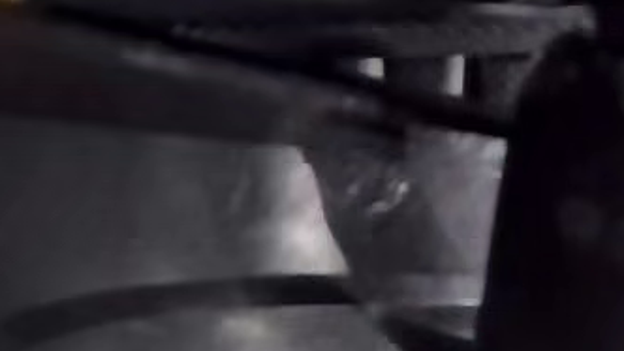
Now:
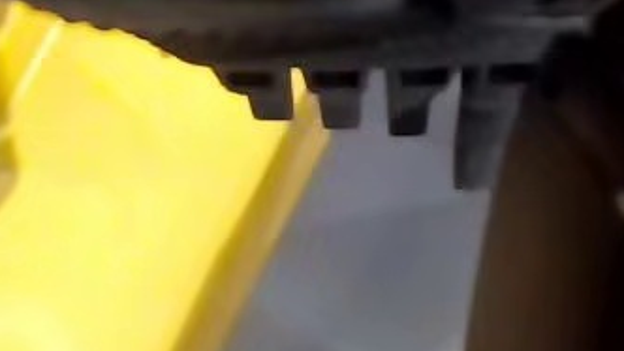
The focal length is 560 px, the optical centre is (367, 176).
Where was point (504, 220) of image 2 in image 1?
on the gripper
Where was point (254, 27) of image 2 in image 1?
on the gripper
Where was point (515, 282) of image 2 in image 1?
on the gripper
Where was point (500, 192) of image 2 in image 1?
on the gripper
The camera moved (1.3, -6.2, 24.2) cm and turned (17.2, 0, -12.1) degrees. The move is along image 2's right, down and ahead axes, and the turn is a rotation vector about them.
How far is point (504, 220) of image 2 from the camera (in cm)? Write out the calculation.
Match in image 1: it moves with the camera, so can't triangulate
Estimated depth ≈ 6.8 cm
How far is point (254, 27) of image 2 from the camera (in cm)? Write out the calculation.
Match in image 1: it moves with the camera, so can't triangulate
Estimated depth ≈ 6.3 cm
